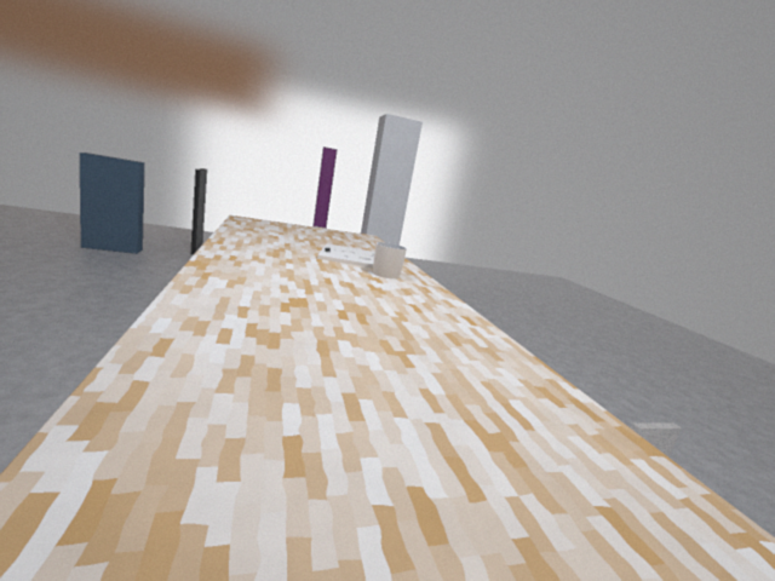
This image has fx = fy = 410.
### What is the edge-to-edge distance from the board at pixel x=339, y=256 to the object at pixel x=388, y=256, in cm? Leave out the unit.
2.1

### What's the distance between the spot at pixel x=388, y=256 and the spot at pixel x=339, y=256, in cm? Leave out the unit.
17.6

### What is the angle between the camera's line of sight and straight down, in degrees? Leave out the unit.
75

